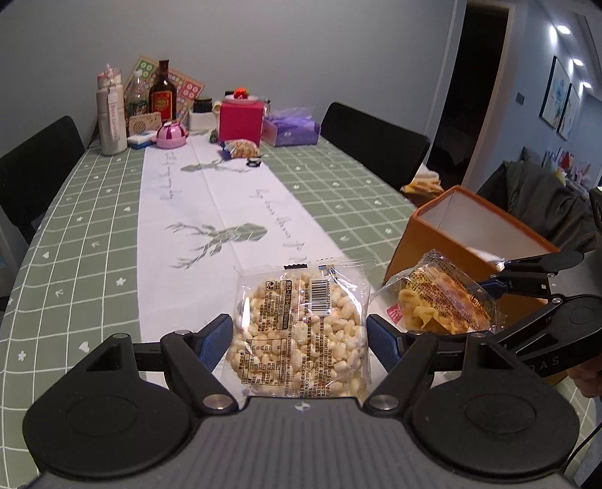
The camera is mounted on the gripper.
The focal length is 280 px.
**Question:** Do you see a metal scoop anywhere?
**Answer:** No

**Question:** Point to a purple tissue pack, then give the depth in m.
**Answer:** x=291, y=126, 0.761 meters

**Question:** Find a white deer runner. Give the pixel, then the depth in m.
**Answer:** x=209, y=211, 0.468 meters

